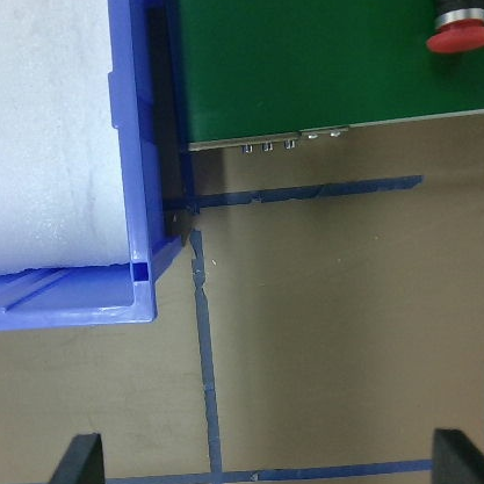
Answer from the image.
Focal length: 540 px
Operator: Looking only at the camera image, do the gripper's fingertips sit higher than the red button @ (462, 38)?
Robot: no
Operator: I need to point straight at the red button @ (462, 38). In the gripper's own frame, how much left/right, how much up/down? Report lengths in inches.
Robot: 5.3 right, 6.6 up
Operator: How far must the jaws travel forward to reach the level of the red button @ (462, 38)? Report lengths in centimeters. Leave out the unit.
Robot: 19.0
